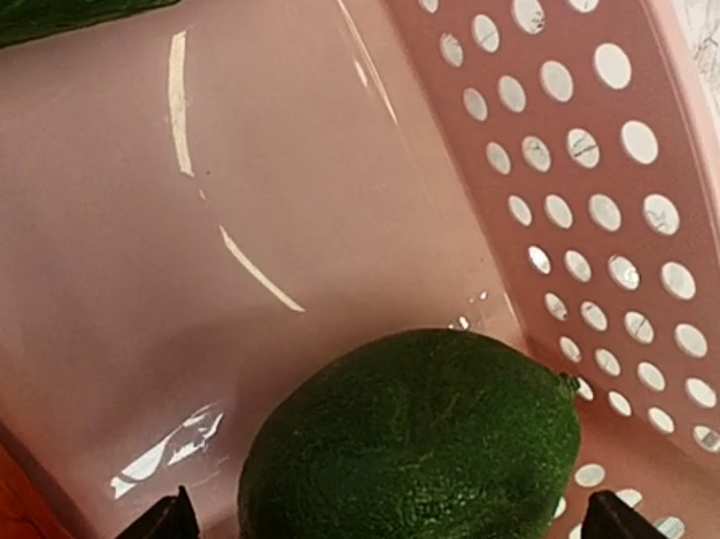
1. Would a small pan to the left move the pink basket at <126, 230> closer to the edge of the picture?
No
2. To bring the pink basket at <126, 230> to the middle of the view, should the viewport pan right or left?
Left
